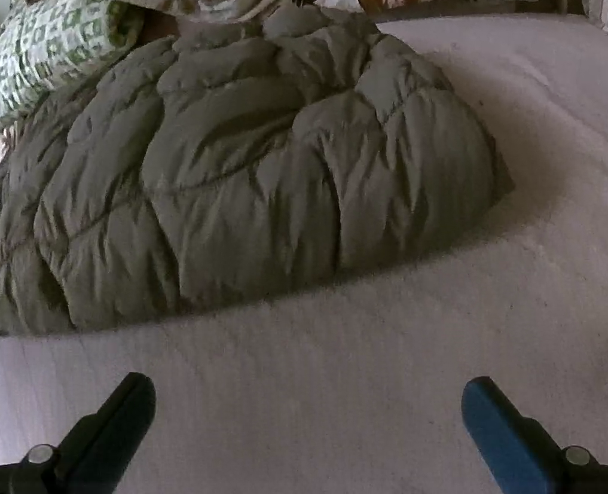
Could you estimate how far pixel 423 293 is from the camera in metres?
0.220

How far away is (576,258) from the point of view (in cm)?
20.3

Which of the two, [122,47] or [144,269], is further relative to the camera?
[122,47]

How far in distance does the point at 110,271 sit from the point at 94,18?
0.546 m

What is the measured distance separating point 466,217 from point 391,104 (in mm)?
79

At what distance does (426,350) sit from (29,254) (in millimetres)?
271

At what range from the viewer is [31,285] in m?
0.212

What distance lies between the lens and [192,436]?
0.198 meters

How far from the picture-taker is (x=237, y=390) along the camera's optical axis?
21.0 centimetres

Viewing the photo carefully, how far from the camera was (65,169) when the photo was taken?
0.225m

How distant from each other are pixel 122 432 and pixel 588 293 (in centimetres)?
25.6

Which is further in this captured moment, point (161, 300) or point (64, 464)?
point (161, 300)

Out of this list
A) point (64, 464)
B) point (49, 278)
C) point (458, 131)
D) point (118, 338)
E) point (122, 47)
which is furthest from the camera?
point (122, 47)

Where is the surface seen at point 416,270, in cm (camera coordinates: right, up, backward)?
(7.3, -1.5, -23.1)

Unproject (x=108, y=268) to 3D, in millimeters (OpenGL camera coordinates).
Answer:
(-121, -12, -206)

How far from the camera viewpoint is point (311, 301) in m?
0.236

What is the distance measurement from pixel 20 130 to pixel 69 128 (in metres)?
0.551

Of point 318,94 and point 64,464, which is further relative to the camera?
point 318,94

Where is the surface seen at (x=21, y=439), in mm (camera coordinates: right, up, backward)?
(-247, -162, -218)

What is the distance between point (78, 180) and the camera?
21.5 centimetres

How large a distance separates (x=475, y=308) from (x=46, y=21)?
2.632 feet

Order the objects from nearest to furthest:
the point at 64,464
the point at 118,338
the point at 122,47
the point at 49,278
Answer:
the point at 64,464 < the point at 49,278 < the point at 118,338 < the point at 122,47

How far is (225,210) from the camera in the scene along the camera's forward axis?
19.4cm
